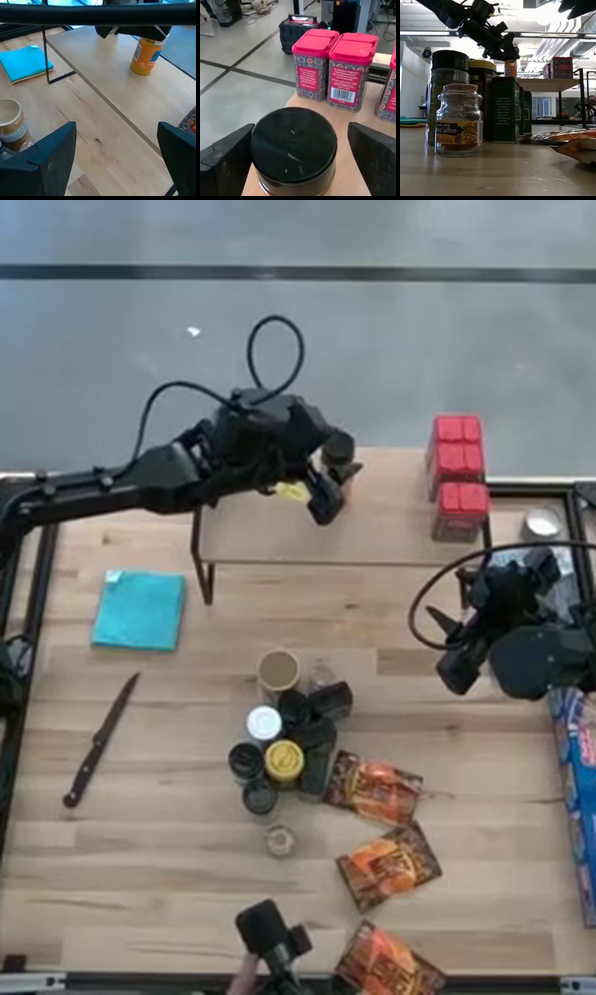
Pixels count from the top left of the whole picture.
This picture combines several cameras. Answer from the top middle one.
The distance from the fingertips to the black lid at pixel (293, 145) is 25 millimeters.
